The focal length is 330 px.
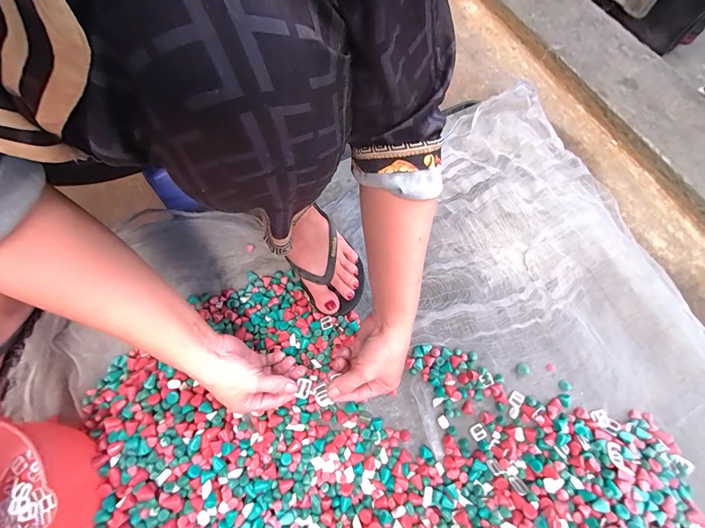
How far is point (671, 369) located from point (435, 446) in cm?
33.3

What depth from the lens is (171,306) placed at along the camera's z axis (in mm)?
327

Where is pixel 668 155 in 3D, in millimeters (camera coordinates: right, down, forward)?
(659, -225, 687)

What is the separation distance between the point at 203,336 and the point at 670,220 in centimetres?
91.0

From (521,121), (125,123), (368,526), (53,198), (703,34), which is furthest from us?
(703,34)

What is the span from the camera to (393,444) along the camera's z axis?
431 mm

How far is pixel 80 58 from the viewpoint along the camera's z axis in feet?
0.446

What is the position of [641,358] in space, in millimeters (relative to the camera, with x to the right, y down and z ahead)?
(396, 130, 451)

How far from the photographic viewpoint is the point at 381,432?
44.0 cm

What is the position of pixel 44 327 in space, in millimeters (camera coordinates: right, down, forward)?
(-414, 85, 443)

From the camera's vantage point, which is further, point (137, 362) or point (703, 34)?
point (703, 34)

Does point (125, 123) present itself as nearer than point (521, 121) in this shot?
Yes

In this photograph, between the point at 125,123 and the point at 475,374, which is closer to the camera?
the point at 125,123

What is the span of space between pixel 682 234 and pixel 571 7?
638mm

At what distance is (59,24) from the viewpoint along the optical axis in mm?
124

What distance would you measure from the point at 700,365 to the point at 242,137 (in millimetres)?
623

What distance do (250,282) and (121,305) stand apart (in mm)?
211

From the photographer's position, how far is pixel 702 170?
666mm

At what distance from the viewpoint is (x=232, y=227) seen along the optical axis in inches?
20.12

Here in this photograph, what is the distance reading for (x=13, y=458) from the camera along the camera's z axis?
0.409 m

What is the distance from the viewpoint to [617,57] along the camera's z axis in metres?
0.814

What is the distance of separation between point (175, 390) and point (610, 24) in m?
1.257

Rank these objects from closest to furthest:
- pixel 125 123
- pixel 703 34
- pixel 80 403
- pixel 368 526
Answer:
pixel 125 123 < pixel 368 526 < pixel 80 403 < pixel 703 34
